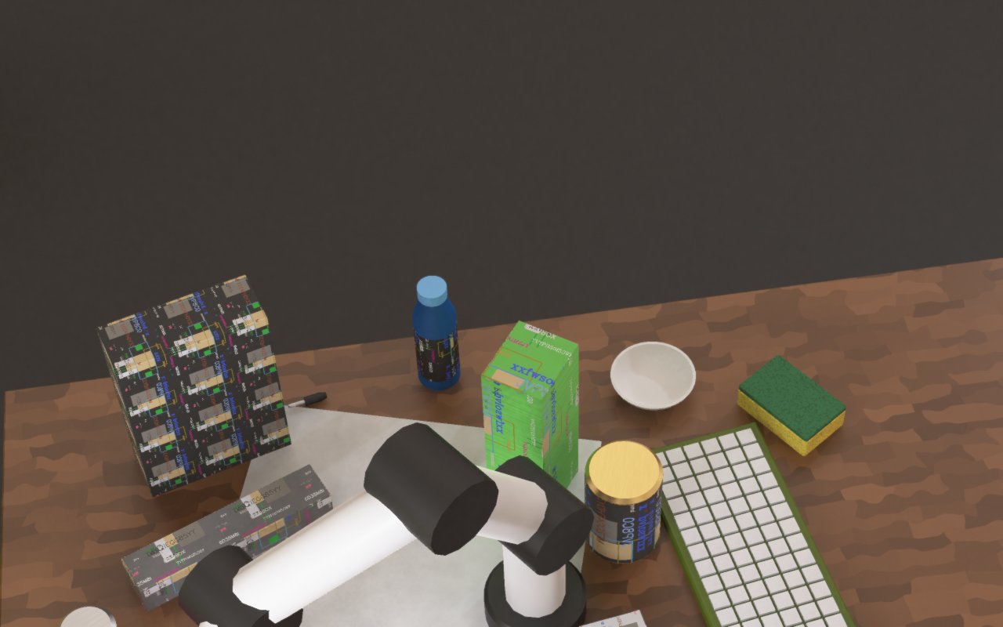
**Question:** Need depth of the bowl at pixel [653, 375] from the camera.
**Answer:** The distance between the camera and the bowl at pixel [653, 375] comes out to 2.01 meters.

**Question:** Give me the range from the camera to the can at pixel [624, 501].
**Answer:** The distance between the camera and the can at pixel [624, 501] comes out to 1.78 meters.

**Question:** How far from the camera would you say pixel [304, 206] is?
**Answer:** Pixel [304, 206] sits 3.13 meters from the camera.

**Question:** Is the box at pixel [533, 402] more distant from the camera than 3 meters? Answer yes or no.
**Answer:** No

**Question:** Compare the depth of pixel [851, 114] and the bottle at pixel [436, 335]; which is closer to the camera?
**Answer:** Of the two, pixel [851, 114] and the bottle at pixel [436, 335], the one nearest the camera is the bottle at pixel [436, 335].

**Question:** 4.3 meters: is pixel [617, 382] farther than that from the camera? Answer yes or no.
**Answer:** No

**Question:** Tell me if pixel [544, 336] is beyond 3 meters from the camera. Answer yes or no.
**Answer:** No

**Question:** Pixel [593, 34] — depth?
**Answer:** Pixel [593, 34] has a depth from the camera of 3.38 meters.

